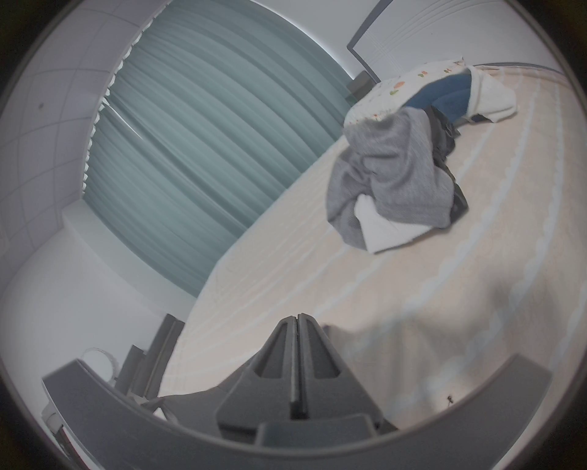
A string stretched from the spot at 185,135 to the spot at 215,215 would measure 0.833 metres.
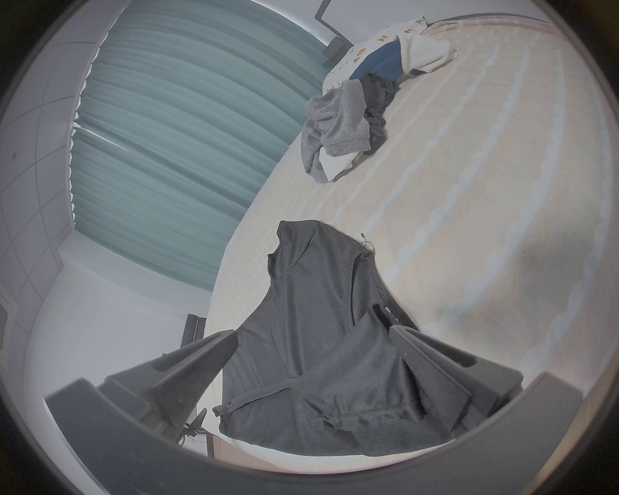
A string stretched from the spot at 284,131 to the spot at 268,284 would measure 1.390 metres.
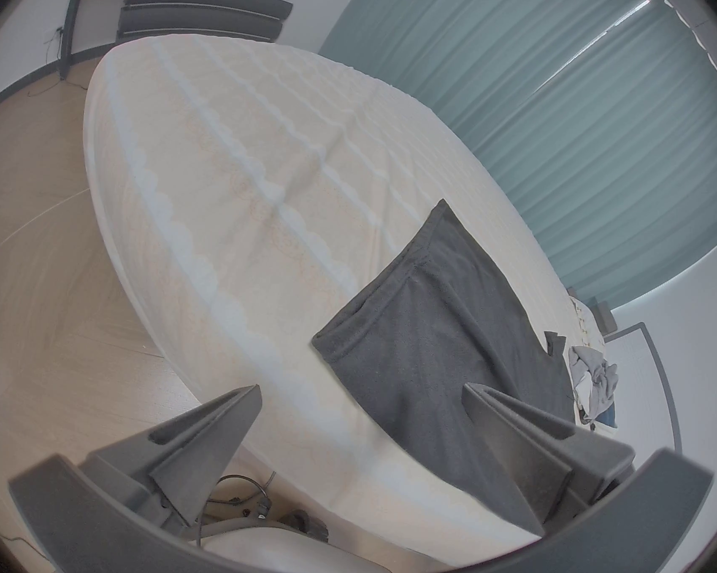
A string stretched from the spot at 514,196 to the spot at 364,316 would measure 1.684 metres.
